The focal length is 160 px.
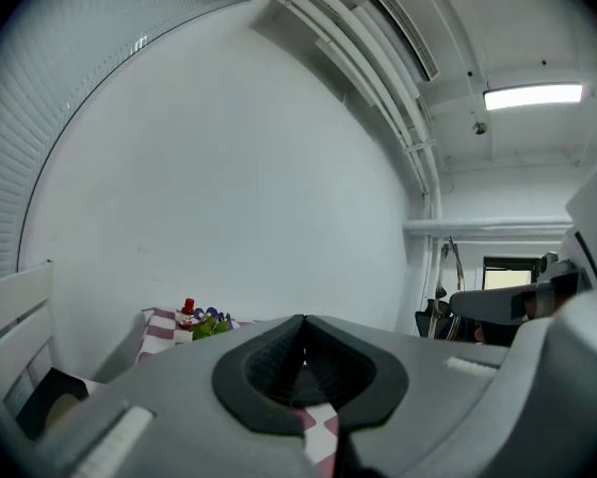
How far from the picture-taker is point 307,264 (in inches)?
38.14

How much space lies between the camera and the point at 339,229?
115.9 centimetres

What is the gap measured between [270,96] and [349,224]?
1.041m

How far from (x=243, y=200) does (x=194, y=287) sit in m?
0.444

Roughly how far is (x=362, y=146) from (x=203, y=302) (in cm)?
176.7

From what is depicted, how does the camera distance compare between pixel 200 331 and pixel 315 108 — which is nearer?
pixel 200 331

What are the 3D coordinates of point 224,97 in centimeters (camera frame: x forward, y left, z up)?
(63.1, 38.2, 72.2)

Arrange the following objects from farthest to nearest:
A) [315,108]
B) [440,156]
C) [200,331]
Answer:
1. [440,156]
2. [315,108]
3. [200,331]

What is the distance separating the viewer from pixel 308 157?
97.5cm

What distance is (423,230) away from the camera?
1.887 metres

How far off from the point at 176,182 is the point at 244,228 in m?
0.355

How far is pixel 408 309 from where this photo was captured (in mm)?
2041

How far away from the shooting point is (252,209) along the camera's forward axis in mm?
756

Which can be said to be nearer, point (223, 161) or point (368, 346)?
point (368, 346)

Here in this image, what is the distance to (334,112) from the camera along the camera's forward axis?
115.0 cm

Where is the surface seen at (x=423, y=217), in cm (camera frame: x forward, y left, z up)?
(205.7, -188.6, 33.5)

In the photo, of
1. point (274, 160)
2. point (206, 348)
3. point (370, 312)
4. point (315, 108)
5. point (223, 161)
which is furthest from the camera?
point (370, 312)

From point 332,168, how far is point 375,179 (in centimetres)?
71.7

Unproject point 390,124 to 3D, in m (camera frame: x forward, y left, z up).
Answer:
(1.339, -0.955, 1.204)

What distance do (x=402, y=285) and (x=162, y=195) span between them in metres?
2.779

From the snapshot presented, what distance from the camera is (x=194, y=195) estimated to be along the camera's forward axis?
1.966ft

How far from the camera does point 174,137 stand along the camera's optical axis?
0.522 m
